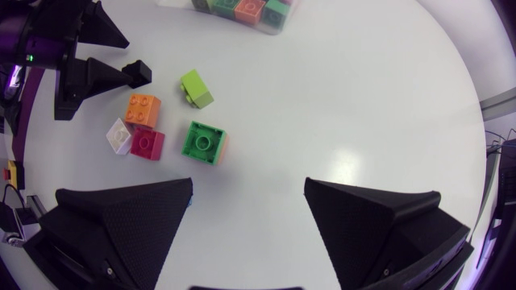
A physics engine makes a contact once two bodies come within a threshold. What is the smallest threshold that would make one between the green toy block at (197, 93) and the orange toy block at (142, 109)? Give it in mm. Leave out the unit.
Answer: 27
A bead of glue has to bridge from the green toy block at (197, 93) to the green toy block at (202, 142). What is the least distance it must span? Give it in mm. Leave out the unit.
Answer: 21
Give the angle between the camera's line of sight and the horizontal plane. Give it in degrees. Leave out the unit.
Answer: 85
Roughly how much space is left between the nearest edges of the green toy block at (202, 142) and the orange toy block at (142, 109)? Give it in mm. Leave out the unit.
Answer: 44
